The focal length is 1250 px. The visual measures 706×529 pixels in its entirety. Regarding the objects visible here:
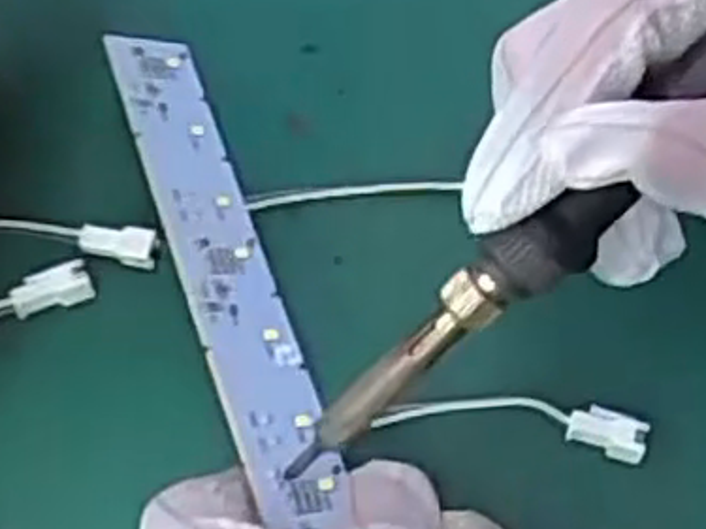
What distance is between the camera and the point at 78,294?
1.088 ft

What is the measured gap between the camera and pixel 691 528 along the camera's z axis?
0.302 m

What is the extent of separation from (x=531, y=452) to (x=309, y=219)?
0.285 ft

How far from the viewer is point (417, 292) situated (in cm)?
32.4

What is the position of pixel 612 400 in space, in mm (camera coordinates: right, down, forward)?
(64, 33, 304)

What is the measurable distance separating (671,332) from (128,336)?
0.452ft

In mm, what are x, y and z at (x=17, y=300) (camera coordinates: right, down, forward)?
(-84, 8, 330)

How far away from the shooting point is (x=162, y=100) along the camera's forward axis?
0.342m

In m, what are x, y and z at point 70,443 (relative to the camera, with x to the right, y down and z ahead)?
(-0.067, 0.042, 0.314)

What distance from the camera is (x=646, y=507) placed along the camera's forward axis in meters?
0.301

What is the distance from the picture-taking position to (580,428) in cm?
30.0

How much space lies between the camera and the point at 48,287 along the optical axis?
331 millimetres

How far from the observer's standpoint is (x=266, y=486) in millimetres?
285

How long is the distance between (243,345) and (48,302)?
58 mm

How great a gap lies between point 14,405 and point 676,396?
163mm

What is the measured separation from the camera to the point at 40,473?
0.310m

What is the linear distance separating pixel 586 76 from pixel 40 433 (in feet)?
0.536
